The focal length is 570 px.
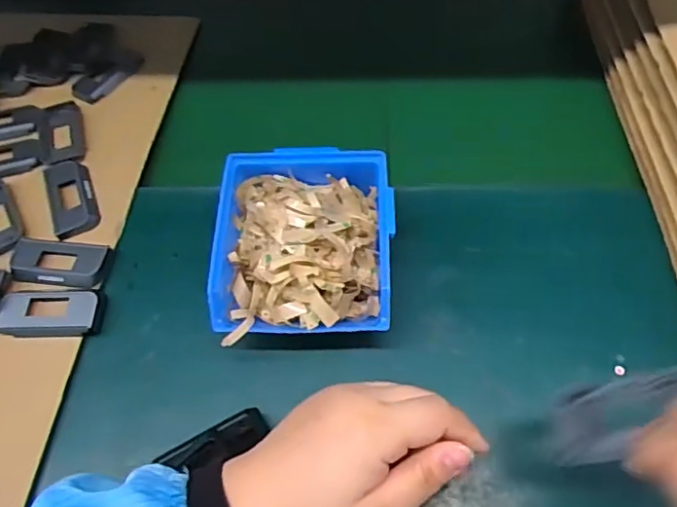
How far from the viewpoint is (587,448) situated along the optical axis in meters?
0.295

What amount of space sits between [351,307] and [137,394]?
0.522 ft

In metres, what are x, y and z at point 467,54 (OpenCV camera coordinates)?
(0.158, -0.244, 0.678)

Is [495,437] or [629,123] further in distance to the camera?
[629,123]

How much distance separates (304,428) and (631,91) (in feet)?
1.315

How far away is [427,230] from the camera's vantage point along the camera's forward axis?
466 millimetres

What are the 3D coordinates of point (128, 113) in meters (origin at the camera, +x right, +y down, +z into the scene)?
(-0.190, -0.128, 0.516)

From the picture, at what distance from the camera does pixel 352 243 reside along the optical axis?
40.7 cm

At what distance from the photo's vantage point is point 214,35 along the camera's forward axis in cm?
55.5

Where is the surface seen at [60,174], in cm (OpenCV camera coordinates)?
(-23.4, -6.7, 48.5)

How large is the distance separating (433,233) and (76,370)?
0.285 meters

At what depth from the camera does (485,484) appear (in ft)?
1.220

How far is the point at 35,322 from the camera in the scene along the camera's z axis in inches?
16.89

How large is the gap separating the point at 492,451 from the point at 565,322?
111 mm

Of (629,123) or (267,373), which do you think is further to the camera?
(629,123)

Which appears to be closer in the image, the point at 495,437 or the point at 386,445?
the point at 386,445

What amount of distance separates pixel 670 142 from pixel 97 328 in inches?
18.06

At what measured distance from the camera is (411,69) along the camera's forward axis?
25.71 inches

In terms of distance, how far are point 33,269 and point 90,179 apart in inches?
3.40

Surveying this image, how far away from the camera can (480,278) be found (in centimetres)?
43.6

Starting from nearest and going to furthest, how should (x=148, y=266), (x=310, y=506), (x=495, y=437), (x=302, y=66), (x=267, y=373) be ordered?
(x=310, y=506) → (x=495, y=437) → (x=267, y=373) → (x=148, y=266) → (x=302, y=66)

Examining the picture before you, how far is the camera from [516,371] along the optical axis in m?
0.399

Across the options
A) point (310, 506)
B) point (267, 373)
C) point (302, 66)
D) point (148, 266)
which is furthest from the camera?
point (302, 66)
